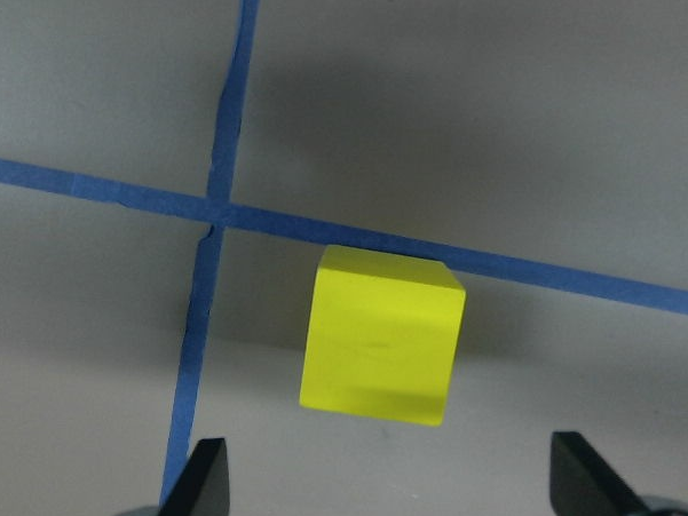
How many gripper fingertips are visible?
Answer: Two fingertips
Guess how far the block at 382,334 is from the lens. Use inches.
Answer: 6 inches.
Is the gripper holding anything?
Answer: No, the gripper isn't holding anything.
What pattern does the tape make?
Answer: Crossing blue lines
